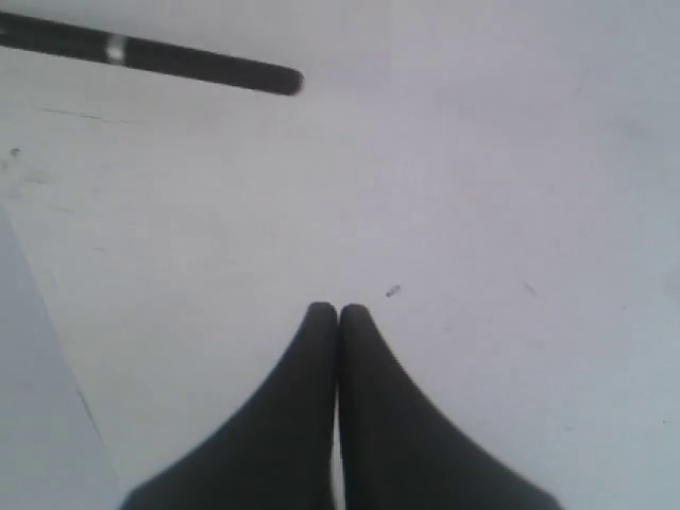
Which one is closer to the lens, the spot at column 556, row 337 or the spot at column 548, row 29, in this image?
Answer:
Looks like the spot at column 548, row 29.
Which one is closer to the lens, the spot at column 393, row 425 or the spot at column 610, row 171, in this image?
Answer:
Looks like the spot at column 393, row 425.
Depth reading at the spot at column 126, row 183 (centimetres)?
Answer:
Roughly 20.3cm from the viewpoint.
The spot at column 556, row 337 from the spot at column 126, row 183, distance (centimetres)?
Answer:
Close to 18.1cm.
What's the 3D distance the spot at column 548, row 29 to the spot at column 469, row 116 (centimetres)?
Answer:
About 3.8cm, straight-line.
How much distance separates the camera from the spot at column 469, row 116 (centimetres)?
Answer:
It's about 19.0cm away.
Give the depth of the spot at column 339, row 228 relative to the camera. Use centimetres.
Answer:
Roughly 20.4cm from the viewpoint.
